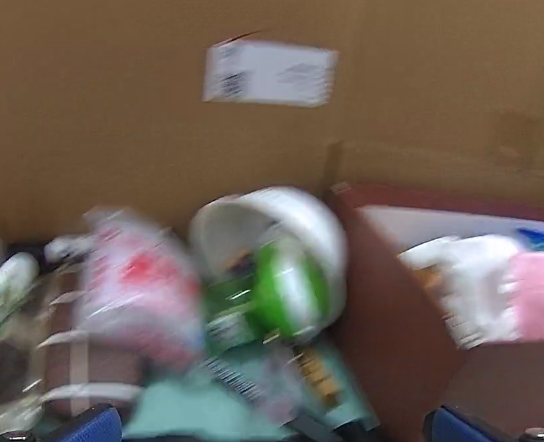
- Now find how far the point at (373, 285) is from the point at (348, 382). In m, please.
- 0.067 metres
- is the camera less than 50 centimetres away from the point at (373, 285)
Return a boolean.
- true
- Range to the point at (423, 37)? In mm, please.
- 324 millimetres
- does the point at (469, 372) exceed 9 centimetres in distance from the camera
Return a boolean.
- true
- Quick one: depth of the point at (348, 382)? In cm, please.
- 30.5 centimetres
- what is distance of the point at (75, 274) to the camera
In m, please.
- 0.306 metres
